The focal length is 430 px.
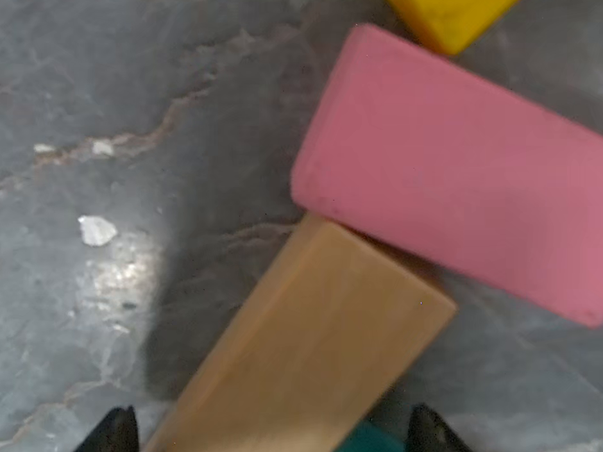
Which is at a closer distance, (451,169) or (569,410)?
(451,169)

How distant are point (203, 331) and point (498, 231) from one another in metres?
0.065

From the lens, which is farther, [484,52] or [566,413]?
[566,413]

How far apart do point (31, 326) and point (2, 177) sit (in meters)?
0.034

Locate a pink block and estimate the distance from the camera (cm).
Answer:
(491, 177), 7.1 cm

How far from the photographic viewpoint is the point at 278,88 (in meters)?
0.079

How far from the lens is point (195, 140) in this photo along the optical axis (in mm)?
83

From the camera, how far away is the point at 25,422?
0.111 m

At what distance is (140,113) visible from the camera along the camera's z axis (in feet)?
0.265

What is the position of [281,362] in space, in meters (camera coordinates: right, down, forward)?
(-0.004, 0.024, 0.085)

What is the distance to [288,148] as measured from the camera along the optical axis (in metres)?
0.084

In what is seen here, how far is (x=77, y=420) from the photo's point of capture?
0.111m

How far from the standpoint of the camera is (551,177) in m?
0.071

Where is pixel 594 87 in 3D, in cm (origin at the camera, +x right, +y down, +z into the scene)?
(5.4, -2.4, 8.1)

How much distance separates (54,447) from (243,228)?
78 mm

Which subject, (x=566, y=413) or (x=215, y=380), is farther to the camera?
(x=566, y=413)

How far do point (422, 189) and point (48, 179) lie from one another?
7.3cm

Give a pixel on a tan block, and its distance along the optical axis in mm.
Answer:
(285, 369), 85 mm

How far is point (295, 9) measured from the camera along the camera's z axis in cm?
7.4
